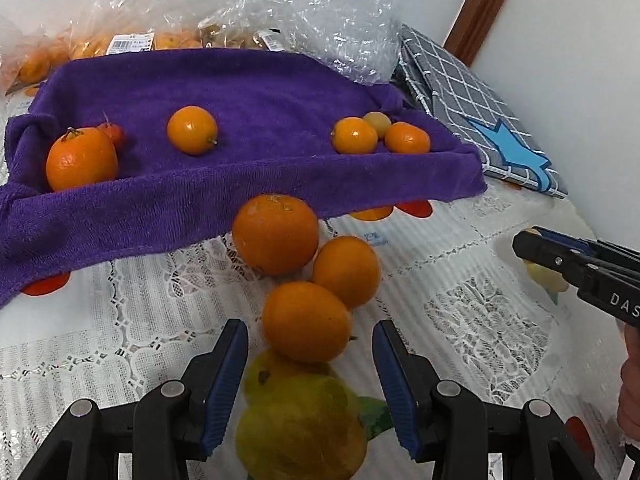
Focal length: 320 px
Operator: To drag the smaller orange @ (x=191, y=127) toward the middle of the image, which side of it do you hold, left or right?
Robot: Right
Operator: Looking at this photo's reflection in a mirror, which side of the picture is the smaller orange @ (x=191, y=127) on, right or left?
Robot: Right
